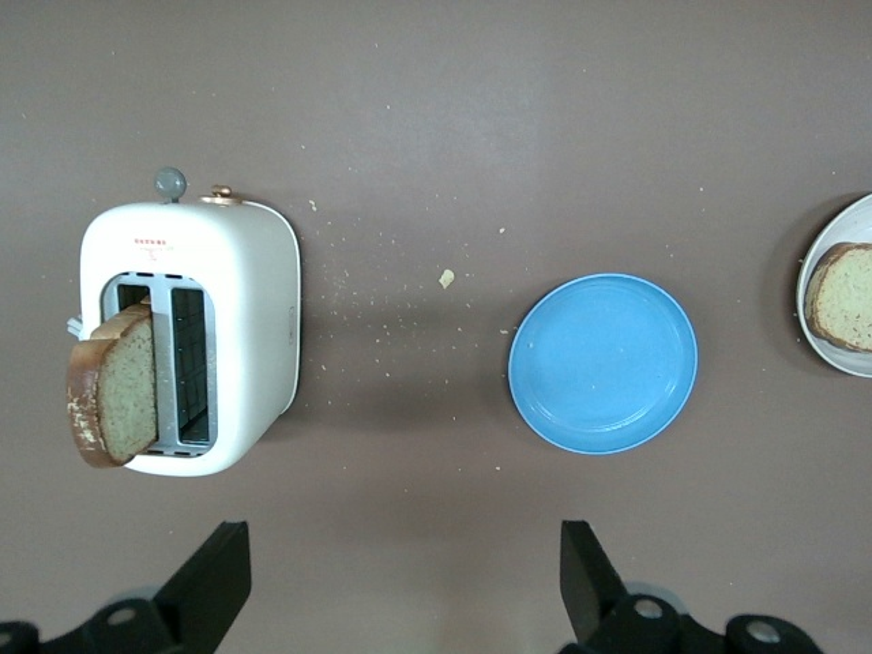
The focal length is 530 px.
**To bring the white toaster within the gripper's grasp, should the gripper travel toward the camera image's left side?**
yes

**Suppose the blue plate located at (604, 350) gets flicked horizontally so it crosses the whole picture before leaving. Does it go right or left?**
left

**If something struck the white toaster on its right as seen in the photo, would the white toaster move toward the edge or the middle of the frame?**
the edge

